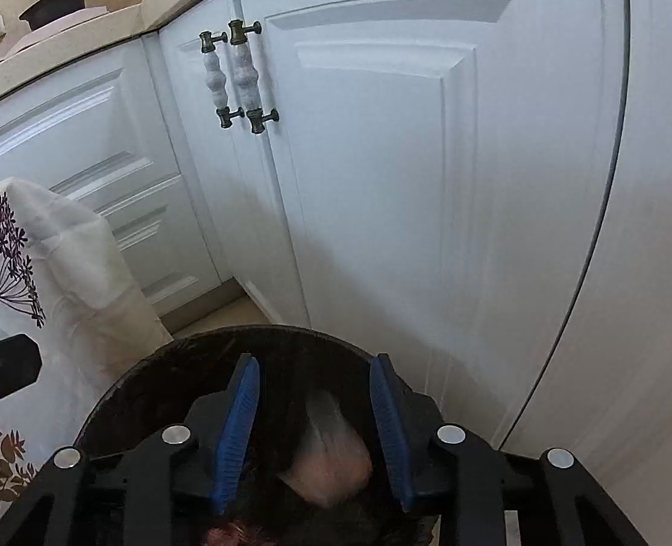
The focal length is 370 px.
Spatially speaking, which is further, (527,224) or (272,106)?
(272,106)

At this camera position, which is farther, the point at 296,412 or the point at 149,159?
the point at 149,159

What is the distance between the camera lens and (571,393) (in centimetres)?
19.6

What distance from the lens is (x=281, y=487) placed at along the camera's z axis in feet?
1.019

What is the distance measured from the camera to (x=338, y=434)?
30.5 cm

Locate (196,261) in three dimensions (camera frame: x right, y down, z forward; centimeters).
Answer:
(-33.8, -2.9, 85.8)

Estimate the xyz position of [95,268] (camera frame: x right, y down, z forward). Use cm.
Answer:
(-31.6, -0.6, 41.6)

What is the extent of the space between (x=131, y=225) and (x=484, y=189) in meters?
0.738

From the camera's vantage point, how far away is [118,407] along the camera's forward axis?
0.882 feet

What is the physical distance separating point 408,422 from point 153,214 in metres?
0.787

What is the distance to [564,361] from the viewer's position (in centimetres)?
19.4

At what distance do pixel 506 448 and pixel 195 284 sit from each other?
0.801 meters

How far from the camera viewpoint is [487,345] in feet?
0.826

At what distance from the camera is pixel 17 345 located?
0.300ft

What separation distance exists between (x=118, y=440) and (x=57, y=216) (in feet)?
0.948

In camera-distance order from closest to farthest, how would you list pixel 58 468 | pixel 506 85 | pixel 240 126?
pixel 58 468 < pixel 506 85 < pixel 240 126

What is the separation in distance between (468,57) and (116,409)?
0.362m

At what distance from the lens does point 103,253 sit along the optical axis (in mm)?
437

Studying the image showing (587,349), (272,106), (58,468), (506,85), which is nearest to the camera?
(58,468)

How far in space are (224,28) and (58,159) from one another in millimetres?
467

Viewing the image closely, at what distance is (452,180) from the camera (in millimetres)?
213

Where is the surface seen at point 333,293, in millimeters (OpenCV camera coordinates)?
(-3, 25, 443)

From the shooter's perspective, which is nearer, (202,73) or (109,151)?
(202,73)
